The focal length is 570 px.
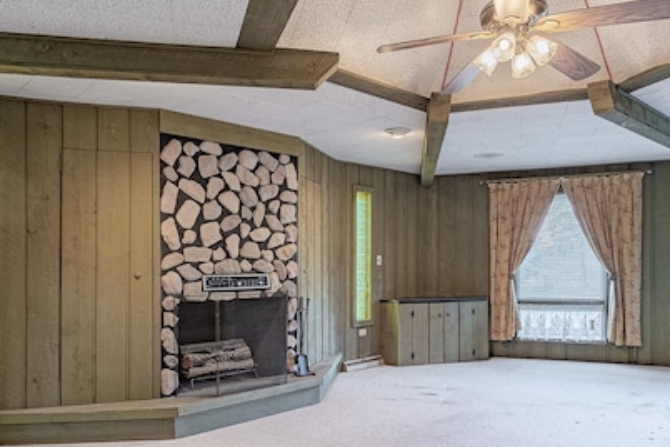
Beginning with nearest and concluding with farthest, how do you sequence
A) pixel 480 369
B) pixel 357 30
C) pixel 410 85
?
pixel 357 30, pixel 410 85, pixel 480 369

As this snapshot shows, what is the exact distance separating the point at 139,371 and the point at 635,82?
13.1ft

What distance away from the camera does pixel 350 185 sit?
6.57m

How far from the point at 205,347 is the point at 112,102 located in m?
2.01

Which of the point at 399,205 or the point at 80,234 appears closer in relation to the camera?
the point at 80,234

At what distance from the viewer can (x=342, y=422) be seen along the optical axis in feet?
13.8

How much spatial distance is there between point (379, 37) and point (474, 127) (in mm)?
1598

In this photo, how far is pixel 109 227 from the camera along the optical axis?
4111 mm

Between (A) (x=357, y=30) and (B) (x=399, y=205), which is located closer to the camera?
(A) (x=357, y=30)

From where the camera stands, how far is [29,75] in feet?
11.2

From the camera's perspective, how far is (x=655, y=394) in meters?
4.99

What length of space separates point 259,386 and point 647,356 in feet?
15.3

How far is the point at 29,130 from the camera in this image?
398 centimetres

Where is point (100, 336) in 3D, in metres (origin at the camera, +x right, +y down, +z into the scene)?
(-1.67, 0.81, 4.03)

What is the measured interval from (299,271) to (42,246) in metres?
2.15

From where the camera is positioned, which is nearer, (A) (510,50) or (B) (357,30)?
(A) (510,50)

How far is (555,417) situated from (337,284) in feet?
8.76

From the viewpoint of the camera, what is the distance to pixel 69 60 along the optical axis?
3125 mm

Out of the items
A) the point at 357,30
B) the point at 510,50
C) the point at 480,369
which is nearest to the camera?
the point at 510,50

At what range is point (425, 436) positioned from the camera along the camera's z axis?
12.6 feet

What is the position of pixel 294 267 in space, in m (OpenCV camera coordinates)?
(-0.36, 0.40, 5.10)

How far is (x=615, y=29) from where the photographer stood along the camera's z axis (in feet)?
12.1

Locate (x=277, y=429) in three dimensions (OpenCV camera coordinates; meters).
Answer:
(-0.42, 1.49, 4.03)
